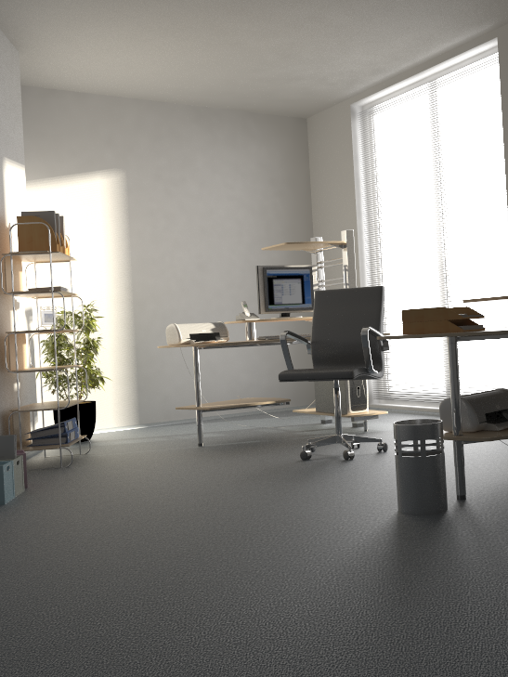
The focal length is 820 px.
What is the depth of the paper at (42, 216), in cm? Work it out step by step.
Opposite edges: (21, 212), (59, 229)
Physical size ≈ 27.9 cm
Apparent size = √((59 - 21)² + (229 - 212)²) = 42 px
Distance from the camera = focal length × physical size / apparent size = 820 × 27.9 / 42 = 544.7 cm
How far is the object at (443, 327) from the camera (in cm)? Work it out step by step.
Opposite edges: (403, 328), (481, 325)
Physical size ≈ 36.1 cm
Apparent size = √((481 - 403)² + (328 - 325)²) = 78 px
Distance from the camera = focal length × physical size / apparent size = 820 × 36.1 / 78 = 379.5 cm
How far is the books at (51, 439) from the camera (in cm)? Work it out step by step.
Opposite edges: (30, 446), (80, 434)
Physical size ≈ 34.1 cm
Apparent size = √((80 - 30)² + (446 - 434)²) = 51 px
Distance from the camera = focal length × physical size / apparent size = 820 × 34.1 / 51 = 548.3 cm
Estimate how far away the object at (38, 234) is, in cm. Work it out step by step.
Opposite edges: (17, 232), (63, 232)
Physical size ≈ 30.8 cm
Apparent size = 63 - 17 = 46 px
Distance from the camera = focal length × physical size / apparent size = 820 × 30.8 / 46 = 549.0 cm
